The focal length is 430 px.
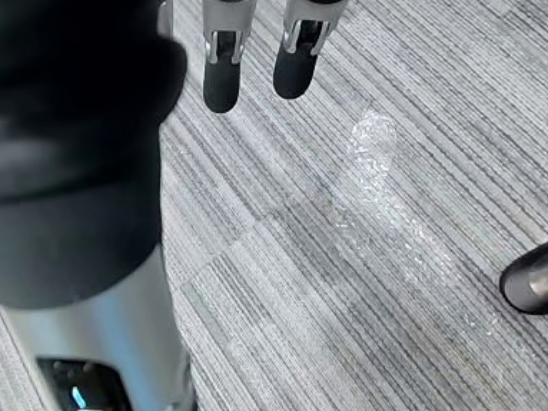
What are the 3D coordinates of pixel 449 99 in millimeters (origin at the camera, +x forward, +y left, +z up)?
(597, -218, 136)

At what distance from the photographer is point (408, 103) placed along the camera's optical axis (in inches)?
23.82

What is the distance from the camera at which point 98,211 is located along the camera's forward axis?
0.198 ft

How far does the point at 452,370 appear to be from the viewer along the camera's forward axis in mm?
563

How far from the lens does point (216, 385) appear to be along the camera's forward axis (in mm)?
626

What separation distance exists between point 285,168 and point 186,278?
0.223 meters

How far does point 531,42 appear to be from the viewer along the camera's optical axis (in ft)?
1.934

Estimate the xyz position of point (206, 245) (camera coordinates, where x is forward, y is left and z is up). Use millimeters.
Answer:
(650, 102, -61)

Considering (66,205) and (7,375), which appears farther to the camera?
(7,375)

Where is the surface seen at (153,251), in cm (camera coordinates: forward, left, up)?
(7.4, 2.1, -0.8)

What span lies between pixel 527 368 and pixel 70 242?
1.954 feet

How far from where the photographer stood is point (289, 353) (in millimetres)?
600

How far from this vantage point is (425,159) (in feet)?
1.946

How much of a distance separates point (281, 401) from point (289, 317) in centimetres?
10.7

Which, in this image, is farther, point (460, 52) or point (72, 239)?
point (460, 52)

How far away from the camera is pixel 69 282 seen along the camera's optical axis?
6.4cm

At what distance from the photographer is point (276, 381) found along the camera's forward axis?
0.601 m

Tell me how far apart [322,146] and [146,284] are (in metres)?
0.558

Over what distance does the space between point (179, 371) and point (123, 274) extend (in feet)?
0.101

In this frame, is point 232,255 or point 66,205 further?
point 232,255

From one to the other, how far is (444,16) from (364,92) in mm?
140
